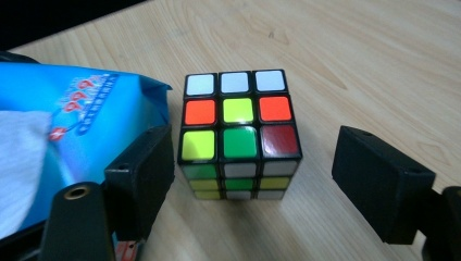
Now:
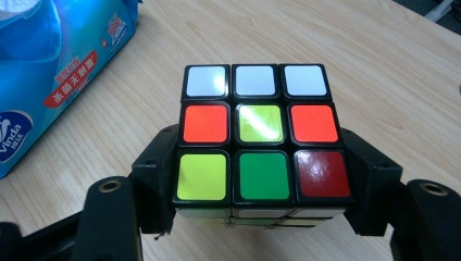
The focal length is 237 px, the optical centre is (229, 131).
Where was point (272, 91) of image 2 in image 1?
moved
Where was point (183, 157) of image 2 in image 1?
moved
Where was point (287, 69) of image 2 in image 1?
moved
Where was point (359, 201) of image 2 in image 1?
on the gripper
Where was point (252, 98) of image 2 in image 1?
moved
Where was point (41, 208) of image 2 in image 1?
out of view
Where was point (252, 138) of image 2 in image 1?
moved
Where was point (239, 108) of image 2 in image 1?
moved
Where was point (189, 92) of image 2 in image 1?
moved
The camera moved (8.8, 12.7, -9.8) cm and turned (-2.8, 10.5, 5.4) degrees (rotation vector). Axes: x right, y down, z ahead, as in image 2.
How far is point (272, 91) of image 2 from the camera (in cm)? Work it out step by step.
Match in image 1: it moved, so can't triangulate
Estimated depth ≈ 9.4 cm
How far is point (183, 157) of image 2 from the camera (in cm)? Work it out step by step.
Match in image 1: it moved, so can't triangulate
Estimated depth ≈ 8.2 cm
